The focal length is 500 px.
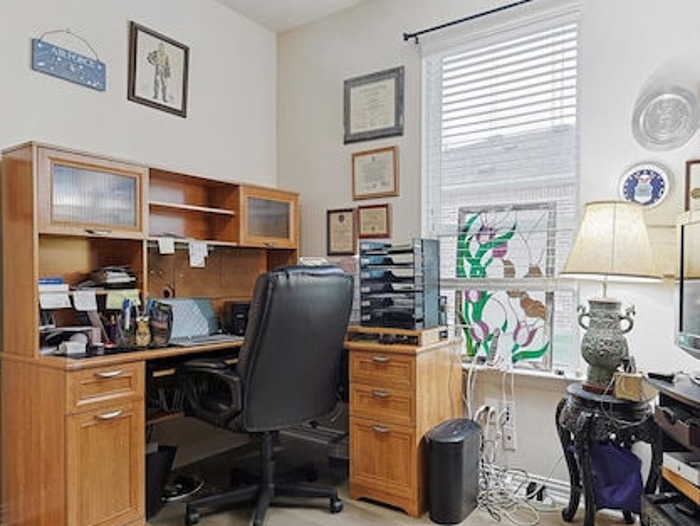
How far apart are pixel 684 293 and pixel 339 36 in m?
2.60

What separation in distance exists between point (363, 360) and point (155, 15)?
2.30 metres

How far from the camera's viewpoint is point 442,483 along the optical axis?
2.17 meters

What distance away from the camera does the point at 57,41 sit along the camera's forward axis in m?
2.67

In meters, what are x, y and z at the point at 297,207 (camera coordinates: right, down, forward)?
(-0.33, -0.36, 3.42)

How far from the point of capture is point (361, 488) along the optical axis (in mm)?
2428

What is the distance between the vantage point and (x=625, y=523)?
6.86ft

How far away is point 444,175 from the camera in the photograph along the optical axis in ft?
9.47

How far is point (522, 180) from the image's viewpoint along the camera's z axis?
256 cm

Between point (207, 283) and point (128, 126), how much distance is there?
0.97m

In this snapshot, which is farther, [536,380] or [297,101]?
[297,101]

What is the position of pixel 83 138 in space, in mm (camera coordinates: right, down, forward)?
(-1340, -629, 2770)

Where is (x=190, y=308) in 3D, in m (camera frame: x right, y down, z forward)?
(-0.89, 0.26, 3.01)

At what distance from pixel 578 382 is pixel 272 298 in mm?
1432

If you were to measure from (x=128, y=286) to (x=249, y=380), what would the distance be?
2.96 feet

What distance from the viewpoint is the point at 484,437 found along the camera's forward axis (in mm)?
2604

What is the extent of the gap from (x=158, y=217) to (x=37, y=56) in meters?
0.91

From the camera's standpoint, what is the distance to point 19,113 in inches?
99.5

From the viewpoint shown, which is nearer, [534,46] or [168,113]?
[534,46]

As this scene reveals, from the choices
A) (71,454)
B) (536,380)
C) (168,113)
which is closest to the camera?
(71,454)

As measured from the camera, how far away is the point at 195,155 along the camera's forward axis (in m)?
3.30

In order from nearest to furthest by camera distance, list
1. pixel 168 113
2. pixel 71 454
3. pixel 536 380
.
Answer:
pixel 71 454, pixel 536 380, pixel 168 113

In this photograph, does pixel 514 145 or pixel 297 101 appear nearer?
pixel 514 145
